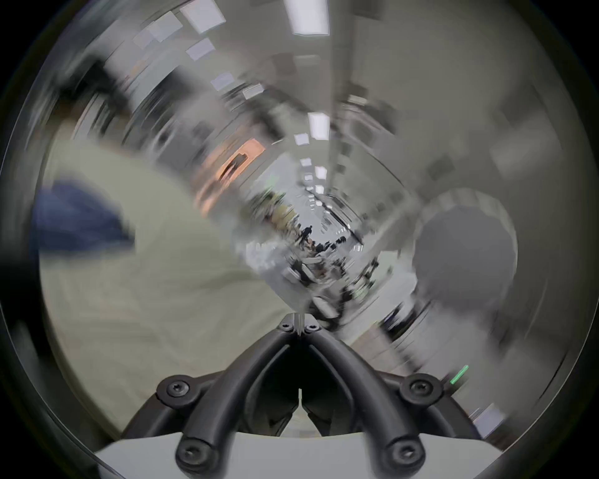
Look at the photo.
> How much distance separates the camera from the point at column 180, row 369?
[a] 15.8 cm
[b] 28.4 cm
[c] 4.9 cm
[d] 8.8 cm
b
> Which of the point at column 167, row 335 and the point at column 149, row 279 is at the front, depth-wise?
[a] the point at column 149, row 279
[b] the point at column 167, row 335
b
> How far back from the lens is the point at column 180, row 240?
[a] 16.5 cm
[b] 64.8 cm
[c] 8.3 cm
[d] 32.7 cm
b
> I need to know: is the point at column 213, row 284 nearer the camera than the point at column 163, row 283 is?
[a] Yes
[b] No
b
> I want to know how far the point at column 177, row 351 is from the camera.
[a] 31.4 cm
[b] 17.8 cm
a
